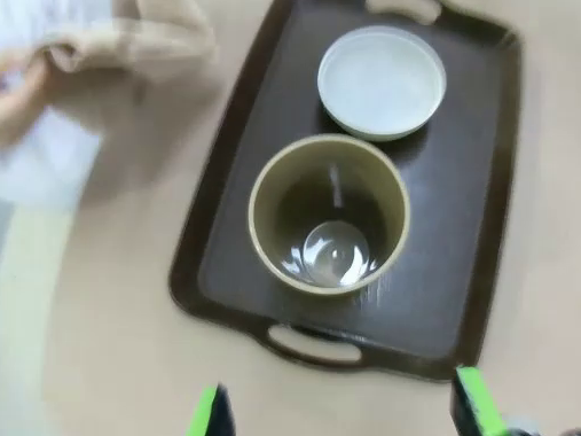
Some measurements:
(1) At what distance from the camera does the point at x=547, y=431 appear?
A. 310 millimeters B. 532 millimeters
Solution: A
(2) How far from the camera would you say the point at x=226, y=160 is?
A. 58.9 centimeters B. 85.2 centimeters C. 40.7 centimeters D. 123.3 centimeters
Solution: C
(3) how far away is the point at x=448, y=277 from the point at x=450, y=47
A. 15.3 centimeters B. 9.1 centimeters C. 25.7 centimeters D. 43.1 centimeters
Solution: C
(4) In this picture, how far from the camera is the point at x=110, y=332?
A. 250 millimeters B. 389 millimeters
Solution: B
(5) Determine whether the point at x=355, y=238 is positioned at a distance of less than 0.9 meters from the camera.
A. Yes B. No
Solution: A
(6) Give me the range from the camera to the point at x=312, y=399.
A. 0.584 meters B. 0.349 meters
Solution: B
